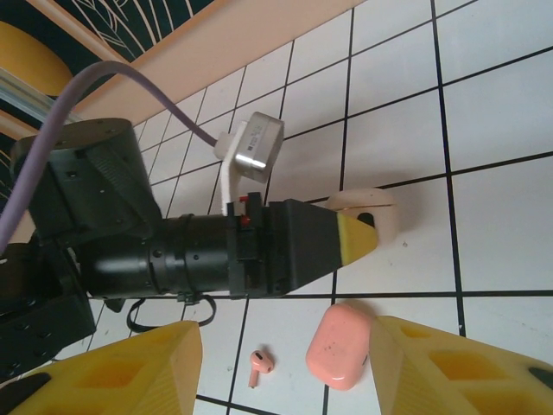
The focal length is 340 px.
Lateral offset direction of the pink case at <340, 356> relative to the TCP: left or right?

Right!

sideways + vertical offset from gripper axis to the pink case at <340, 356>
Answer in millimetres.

Right 45 millimetres / down 136 millimetres.

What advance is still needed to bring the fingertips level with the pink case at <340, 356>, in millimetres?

Approximately 109 millimetres.

